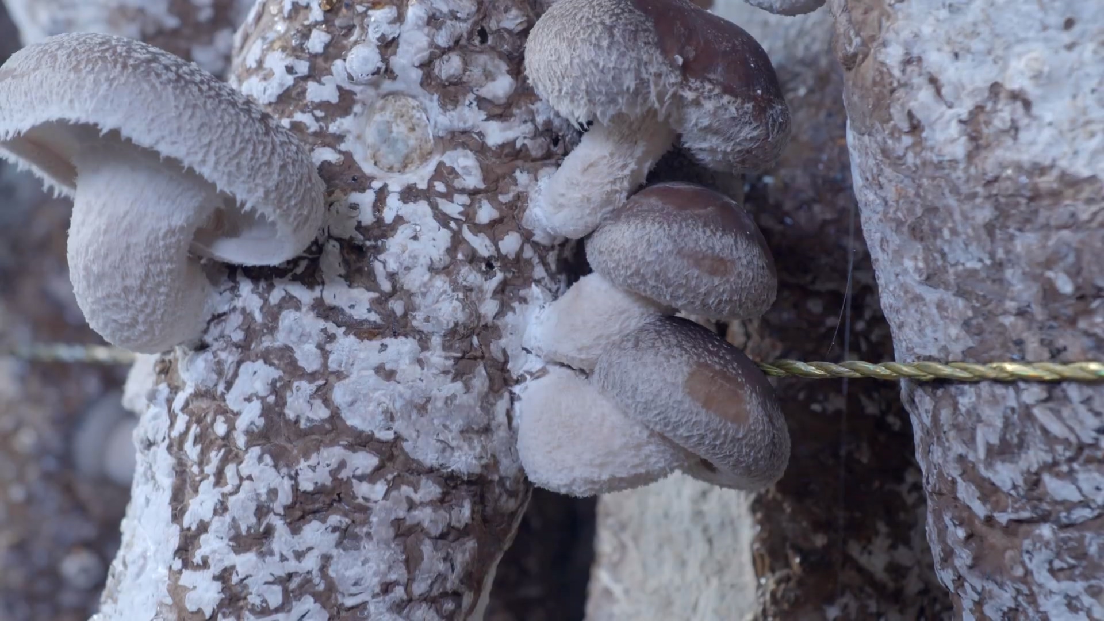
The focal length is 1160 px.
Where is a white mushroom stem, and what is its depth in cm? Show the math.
Position in the image: (139, 249)
Edges: (124, 145), (152, 352)
Size in the image = sqrt((152 - 124)^2 + (352 - 145)^2) = 209 px
True size ≈ 5.8 cm
Distance from the camera = focal length * true size / size in the image = 1160 * 5.8 / 209 = 32.2 cm
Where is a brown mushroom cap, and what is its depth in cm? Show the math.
Position in the image: (700, 401)
Edges: (621, 339), (784, 467)
Size in the image = sqrt((784 - 621)^2 + (467 - 339)^2) = 207 px
True size ≈ 6.0 cm
Distance from the camera = focal length * true size / size in the image = 1160 * 6.0 / 207 = 33.6 cm
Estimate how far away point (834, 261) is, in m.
0.438
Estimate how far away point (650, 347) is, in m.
0.337
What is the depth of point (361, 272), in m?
0.358
